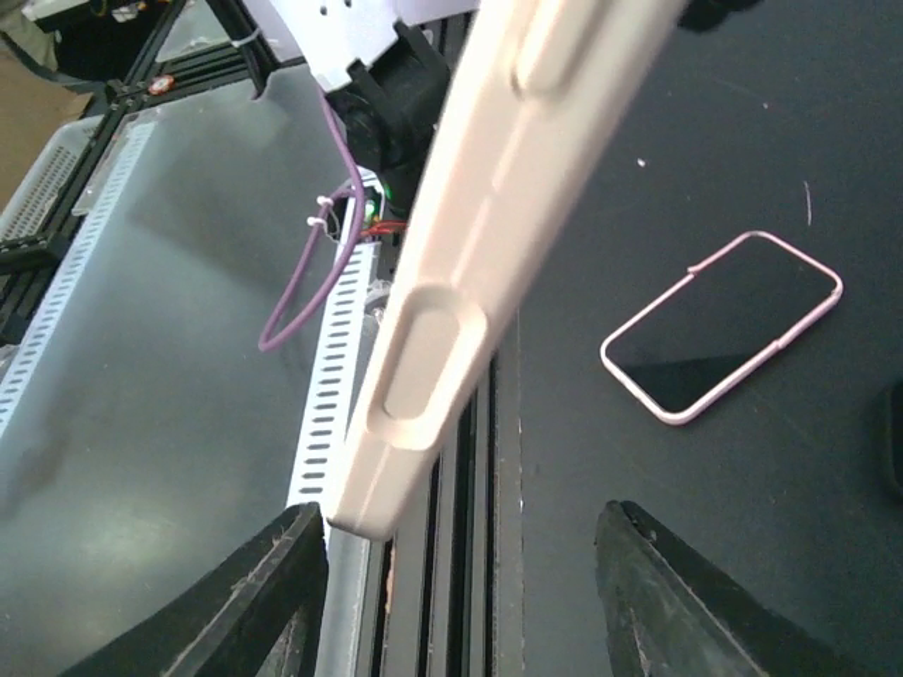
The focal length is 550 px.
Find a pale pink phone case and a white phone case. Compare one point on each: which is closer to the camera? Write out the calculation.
Pale pink phone case: pixel (669, 416), depth: about 34.3 cm
White phone case: pixel (550, 74), depth: about 3.8 cm
Compare the depths: 3.8 < 34.3
Answer: white phone case
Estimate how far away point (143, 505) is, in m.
0.439
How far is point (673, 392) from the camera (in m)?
0.352
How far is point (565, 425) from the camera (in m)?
0.371
